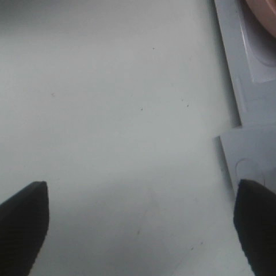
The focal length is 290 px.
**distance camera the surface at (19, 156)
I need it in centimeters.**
It's 24.8 centimeters away.

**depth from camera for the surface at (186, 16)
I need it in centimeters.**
Approximately 32.6 centimeters.

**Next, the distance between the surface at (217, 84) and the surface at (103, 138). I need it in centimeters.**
It comes to 15.3 centimeters.

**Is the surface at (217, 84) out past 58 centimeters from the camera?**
No.

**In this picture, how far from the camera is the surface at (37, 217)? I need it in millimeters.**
Roughly 107 millimeters.

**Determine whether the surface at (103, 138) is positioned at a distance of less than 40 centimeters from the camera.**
Yes.

